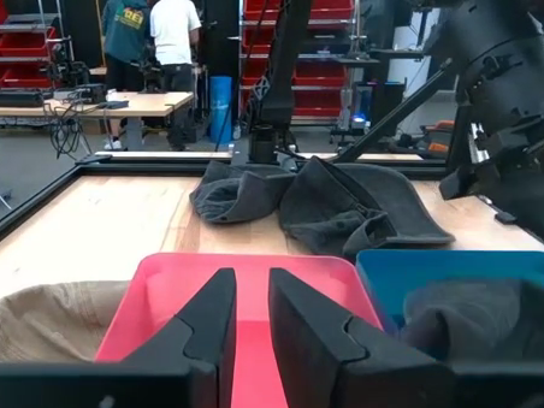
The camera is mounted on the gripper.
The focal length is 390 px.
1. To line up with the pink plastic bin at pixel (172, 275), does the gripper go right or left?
Left
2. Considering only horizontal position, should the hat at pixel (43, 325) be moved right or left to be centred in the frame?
Right
